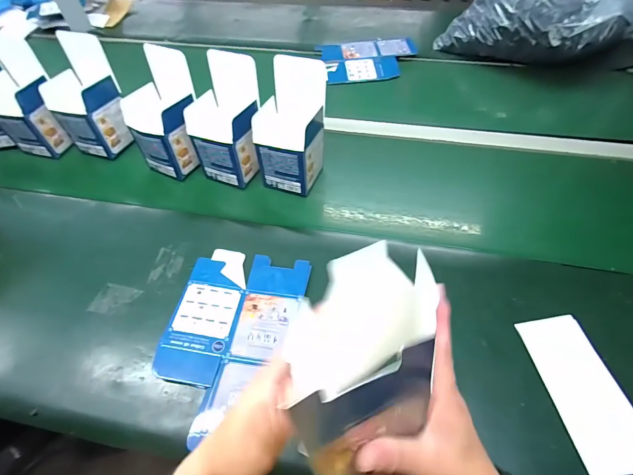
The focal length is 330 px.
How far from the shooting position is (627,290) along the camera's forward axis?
42.9 cm

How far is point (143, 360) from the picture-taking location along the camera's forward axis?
40.9 cm

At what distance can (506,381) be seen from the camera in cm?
38.4

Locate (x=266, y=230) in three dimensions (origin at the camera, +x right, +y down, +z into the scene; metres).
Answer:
(-0.083, -0.011, 0.545)

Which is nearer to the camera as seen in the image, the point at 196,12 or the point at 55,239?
the point at 55,239

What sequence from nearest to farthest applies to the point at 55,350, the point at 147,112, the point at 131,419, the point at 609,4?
the point at 131,419, the point at 55,350, the point at 147,112, the point at 609,4

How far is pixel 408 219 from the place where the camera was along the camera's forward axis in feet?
1.71

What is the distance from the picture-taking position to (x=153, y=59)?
20.47 inches

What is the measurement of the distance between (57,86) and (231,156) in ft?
1.10

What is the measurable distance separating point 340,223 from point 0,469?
2.149 feet

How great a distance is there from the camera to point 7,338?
430 mm

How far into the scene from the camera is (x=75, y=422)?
0.37 metres

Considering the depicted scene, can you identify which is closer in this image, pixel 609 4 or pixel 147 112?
pixel 147 112

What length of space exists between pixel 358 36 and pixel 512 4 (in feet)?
1.12

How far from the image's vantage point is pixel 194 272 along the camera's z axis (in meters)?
0.46

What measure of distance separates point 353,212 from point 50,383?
457mm

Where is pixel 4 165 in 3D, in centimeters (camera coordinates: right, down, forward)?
(-61.6, -14.3, 64.6)

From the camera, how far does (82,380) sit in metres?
0.40

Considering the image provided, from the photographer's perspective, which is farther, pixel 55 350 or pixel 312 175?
pixel 312 175

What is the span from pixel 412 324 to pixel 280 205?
0.39 meters

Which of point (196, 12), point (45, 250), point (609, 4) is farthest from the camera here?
point (196, 12)

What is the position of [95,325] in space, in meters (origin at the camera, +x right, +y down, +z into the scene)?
(-0.290, 0.116, 0.432)
